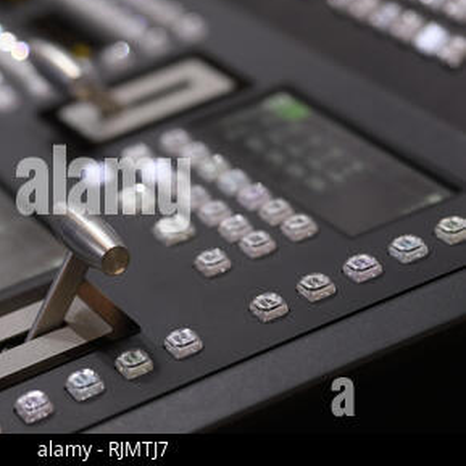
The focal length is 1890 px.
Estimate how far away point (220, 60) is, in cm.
96.4
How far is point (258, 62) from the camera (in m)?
0.958
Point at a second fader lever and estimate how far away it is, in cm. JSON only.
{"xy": [78, 263], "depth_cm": 78.4}
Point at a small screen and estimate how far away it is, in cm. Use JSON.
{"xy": [323, 165], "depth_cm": 87.2}
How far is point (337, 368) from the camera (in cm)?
76.3
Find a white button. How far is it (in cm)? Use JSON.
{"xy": [174, 229], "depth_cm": 83.5}
